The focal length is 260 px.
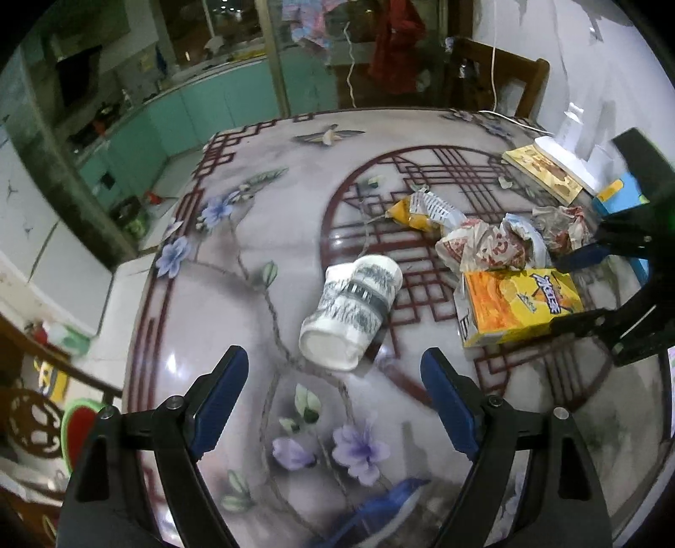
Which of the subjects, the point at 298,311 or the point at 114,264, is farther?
the point at 114,264

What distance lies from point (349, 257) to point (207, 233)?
190 millimetres

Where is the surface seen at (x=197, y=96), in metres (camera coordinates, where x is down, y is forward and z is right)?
(-1.665, 1.702, -1.242)

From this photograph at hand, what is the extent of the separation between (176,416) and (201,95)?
2639 millimetres

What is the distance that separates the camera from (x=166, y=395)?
193 mm

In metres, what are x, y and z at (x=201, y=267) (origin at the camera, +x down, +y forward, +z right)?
(-0.011, 0.276, -0.153)

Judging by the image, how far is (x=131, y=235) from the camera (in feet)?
4.627

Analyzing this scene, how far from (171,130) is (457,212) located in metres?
2.774

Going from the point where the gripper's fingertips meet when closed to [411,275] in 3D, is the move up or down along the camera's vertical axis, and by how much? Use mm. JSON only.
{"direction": "up", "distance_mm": 37}

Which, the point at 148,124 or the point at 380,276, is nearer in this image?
the point at 380,276

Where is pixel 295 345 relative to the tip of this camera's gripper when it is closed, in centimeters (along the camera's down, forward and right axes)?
(2.4, 8.5, -3.2)

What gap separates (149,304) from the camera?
254 millimetres

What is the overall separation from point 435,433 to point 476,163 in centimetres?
39.2

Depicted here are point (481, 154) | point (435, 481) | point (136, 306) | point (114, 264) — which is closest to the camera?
point (435, 481)

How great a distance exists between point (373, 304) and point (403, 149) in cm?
31.3

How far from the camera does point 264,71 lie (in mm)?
1673

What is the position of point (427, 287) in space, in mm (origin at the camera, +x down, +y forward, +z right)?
(10, 234, 89)

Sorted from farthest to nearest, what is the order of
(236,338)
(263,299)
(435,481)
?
(263,299)
(236,338)
(435,481)

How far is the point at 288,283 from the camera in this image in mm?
252

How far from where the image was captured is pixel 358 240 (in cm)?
27.4

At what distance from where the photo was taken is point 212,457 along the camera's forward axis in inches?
6.36

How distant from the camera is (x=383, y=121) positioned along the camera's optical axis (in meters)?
0.449

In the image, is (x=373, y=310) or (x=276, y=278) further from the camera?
(x=276, y=278)

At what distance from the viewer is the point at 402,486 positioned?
14.1 centimetres

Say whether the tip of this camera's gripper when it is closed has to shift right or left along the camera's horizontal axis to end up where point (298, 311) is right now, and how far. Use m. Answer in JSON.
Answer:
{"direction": "left", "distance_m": 0.032}

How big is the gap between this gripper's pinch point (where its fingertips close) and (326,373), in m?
0.082

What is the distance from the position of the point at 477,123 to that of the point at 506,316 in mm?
513
